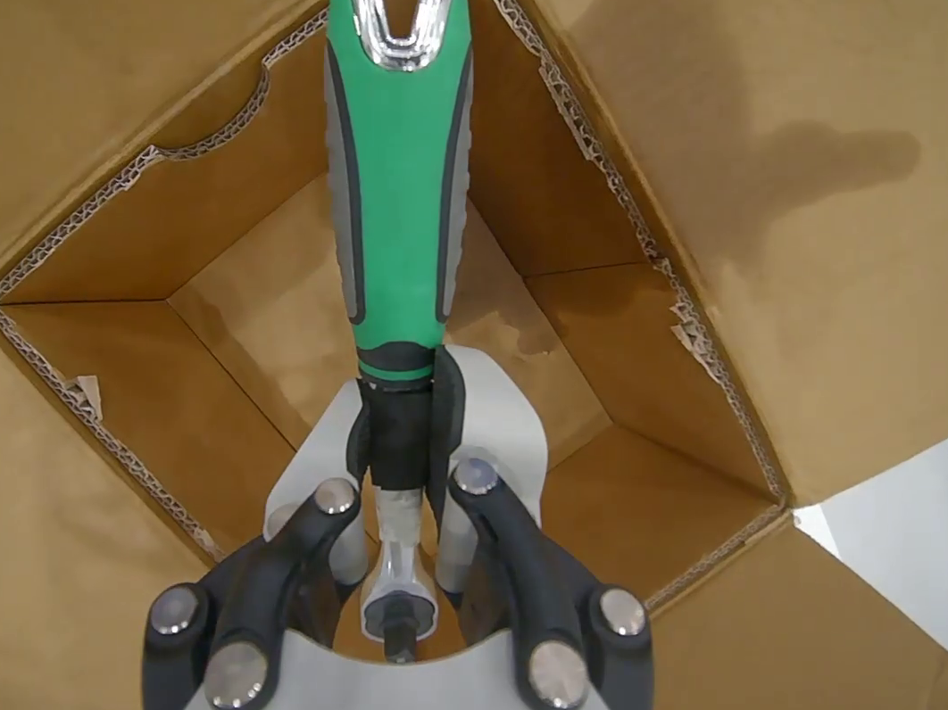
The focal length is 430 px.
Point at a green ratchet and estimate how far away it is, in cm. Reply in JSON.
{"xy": [397, 94], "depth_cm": 7.5}
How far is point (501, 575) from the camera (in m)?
0.07
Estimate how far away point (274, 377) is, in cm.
31.8
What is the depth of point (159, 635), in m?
0.06
